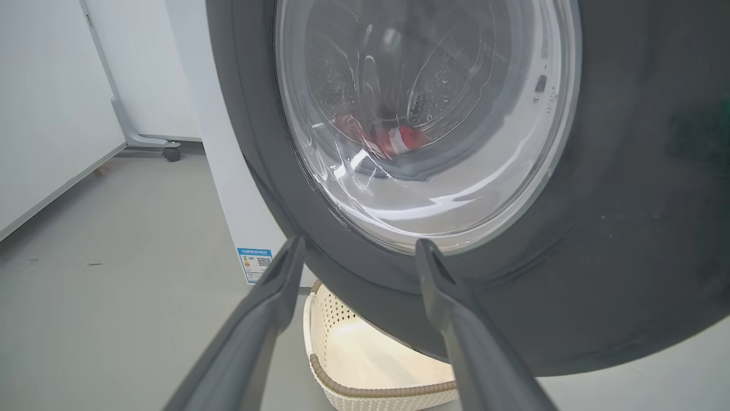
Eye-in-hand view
How far is the spot at (x=258, y=231) from where the picture was taken?
Options: 48.8 cm | 124.3 cm | 30.6 cm | 77.9 cm

48.8 cm

Please tell me the depth of the spot at (x=299, y=361) as seen from the camera.
Options: 49.5 cm | 70.4 cm

49.5 cm

How far into the scene is the spot at (x=195, y=306), counting from the camera?
Options: 248.0 cm | 151.6 cm | 92.6 cm | 56.6 cm

56.6 cm

the camera and the spot at (x=620, y=393) more than 86 cm apart?
Options: Yes | No

No

how far is it the spot at (x=177, y=181) to the spot at (x=195, y=306)
Options: 17.7 cm | 31.5 cm | 55.9 cm

55.9 cm

Estimate how far the spot at (x=109, y=33) lies from the spot at (x=299, y=361) in the physical scene.
Options: 220.6 cm | 110.4 cm

110.4 cm

